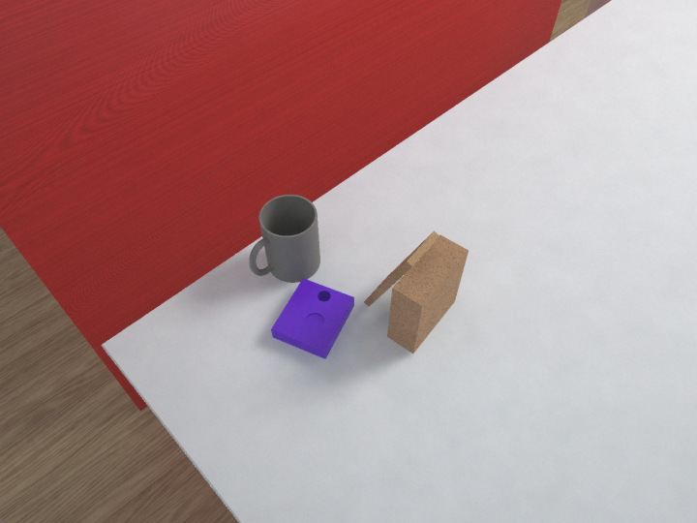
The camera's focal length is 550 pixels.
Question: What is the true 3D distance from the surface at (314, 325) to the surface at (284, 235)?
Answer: 17.4 centimeters

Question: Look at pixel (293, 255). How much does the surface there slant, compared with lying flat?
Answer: 90°

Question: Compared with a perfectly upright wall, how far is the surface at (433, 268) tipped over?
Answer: 90°

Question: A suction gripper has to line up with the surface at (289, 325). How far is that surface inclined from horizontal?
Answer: 0°

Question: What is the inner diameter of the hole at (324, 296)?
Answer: 1.9 centimeters

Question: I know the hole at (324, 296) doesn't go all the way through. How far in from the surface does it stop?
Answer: 1.4 centimeters

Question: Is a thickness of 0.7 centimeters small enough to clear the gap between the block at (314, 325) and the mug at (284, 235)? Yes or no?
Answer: Yes

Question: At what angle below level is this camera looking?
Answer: 52°

